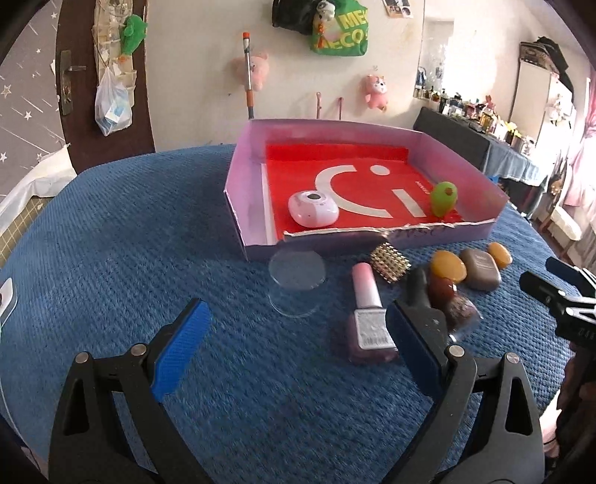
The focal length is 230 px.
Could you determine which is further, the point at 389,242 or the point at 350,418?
the point at 389,242

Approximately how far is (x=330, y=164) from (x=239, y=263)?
0.749ft

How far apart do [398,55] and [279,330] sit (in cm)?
165.3

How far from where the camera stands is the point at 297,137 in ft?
1.075

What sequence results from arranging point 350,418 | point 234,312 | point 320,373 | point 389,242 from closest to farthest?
point 350,418 < point 320,373 < point 234,312 < point 389,242

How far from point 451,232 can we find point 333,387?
0.185 meters

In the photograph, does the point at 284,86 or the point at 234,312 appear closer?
the point at 234,312

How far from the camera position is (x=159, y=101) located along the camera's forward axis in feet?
3.374

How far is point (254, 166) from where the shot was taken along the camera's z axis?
32.1cm

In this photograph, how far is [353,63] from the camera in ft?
3.457

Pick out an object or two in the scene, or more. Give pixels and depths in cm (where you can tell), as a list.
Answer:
- dark bottle (423, 302): 14.7 cm
- clear round lid (297, 277)
- table (112, 261): 17.4 cm
- green toy (443, 198): 23.1 cm
- purple box (235, 194)
- pink case (313, 213): 20.6 cm

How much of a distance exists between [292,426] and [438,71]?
1.944 meters

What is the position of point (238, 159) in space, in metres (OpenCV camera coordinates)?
(-0.055, -0.075, 0.208)

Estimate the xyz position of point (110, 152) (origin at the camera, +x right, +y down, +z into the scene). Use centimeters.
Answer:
(-82.7, -37.9, 71.9)

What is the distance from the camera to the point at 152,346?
66 mm

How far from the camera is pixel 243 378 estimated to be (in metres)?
0.118

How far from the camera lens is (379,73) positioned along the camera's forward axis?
3.620 ft

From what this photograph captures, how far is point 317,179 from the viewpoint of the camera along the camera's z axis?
11.87 inches
